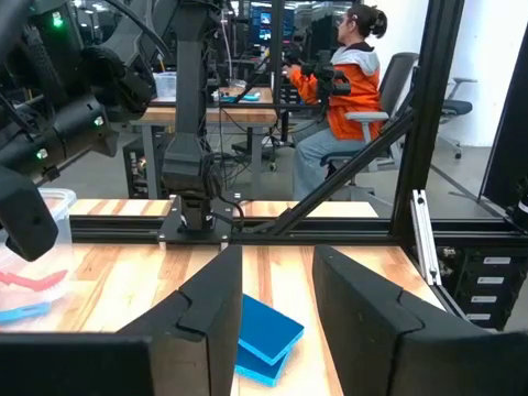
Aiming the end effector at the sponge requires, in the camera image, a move down.
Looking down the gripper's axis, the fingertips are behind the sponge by 22.5 cm.
